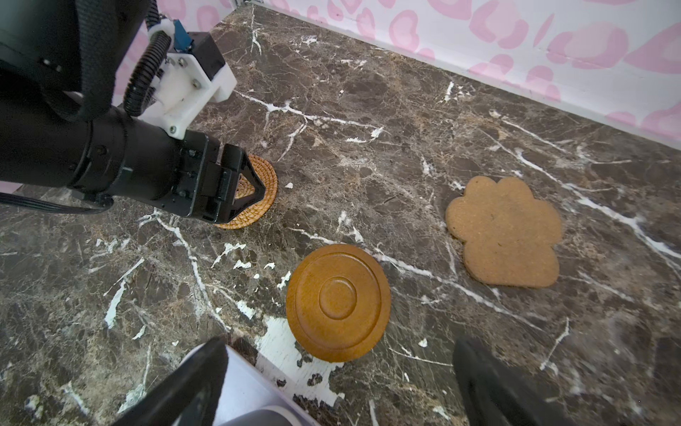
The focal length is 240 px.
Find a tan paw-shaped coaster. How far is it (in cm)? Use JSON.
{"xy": [504, 232], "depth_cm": 26.2}
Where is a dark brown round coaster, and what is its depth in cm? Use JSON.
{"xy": [338, 302], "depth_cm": 25.1}
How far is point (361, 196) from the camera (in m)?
0.304
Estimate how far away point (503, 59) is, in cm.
35.9
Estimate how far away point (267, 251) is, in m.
0.288
